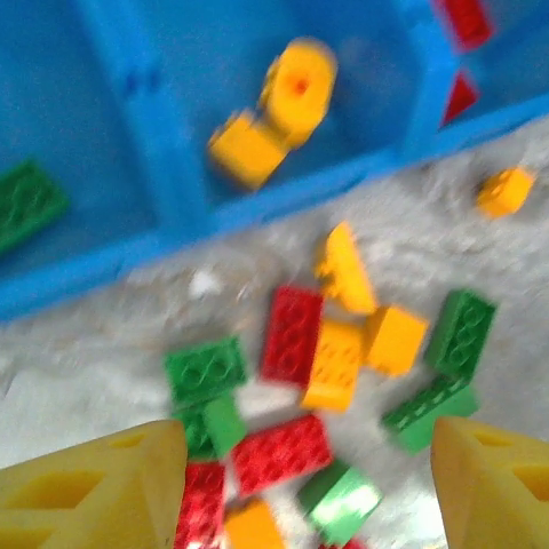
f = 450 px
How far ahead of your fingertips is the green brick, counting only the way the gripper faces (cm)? 17.4cm
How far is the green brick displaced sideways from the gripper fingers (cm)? 17.5cm to the left
